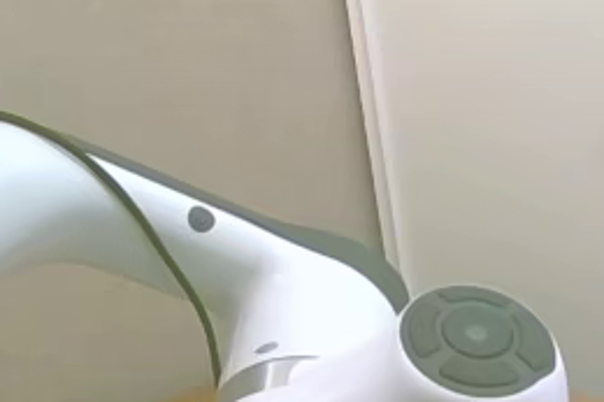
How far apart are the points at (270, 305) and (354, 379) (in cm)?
8.7
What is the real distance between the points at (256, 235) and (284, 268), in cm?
2.3
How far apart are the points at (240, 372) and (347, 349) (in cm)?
6.1
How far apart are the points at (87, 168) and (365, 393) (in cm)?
17.0
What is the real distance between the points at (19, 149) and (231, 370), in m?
0.15
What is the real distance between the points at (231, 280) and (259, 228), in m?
0.03
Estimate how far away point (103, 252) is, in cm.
46.2
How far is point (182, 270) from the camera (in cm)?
48.1
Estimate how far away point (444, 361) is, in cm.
39.5
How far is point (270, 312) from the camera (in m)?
0.47
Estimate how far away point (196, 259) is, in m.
0.48
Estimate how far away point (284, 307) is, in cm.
47.1
